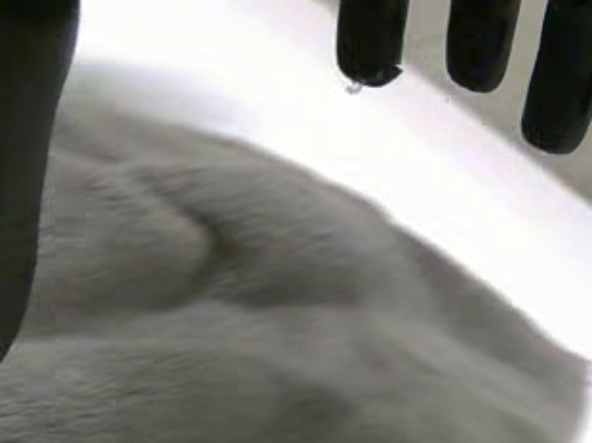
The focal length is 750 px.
Which of the spot at (301, 103) and the spot at (273, 31) is the camera farther from?
Answer:
the spot at (273, 31)
The spot at (503, 261) and the spot at (573, 215): which one is nearer to the camera?
Answer:
the spot at (503, 261)
What's farther from the viewpoint: the spot at (444, 116) or the spot at (337, 141)?
Answer:
the spot at (444, 116)
Estimate the camera's range to the spot at (551, 293).
Answer:
54.8 centimetres
What distance is there between the spot at (444, 116) and the spot at (273, 31)?
Answer:
18.8 centimetres
